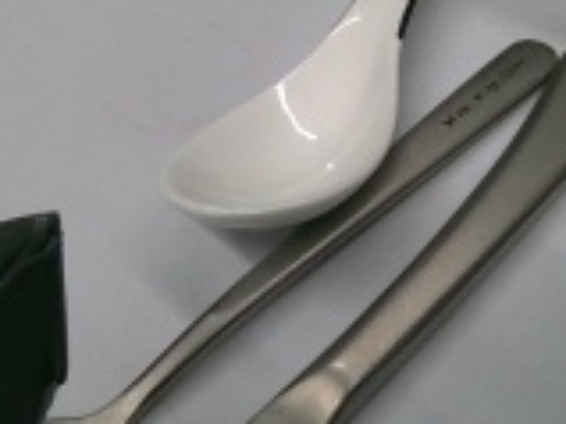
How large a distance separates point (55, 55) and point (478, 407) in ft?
0.455

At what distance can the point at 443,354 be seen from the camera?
5.52 inches

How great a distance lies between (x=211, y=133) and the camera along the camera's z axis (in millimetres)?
171

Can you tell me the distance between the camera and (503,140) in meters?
0.169

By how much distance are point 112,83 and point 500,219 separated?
3.98 inches

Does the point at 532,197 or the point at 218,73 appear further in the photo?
the point at 218,73

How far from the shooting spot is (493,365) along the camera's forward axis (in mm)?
138

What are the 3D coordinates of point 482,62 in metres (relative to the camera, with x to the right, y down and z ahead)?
(0.048, -0.036, 0.185)

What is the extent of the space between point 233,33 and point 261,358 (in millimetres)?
94

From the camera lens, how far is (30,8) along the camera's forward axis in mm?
217

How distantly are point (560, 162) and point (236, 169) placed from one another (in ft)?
0.222

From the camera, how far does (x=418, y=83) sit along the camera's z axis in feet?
0.601

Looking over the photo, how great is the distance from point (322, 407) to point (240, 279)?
3.2cm

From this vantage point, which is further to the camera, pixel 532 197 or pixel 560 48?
pixel 560 48

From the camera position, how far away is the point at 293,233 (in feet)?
0.516

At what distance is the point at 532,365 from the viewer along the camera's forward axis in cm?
13.7

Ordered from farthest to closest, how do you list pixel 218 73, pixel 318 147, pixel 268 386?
pixel 218 73 > pixel 318 147 > pixel 268 386

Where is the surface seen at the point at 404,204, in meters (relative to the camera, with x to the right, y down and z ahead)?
(0.025, -0.002, 0.162)

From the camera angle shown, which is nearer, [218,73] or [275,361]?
[275,361]

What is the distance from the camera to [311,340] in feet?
0.474

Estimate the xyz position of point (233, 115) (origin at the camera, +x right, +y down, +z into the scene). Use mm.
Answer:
(-11, -22, 175)

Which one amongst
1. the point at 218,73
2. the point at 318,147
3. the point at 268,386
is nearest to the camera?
the point at 268,386
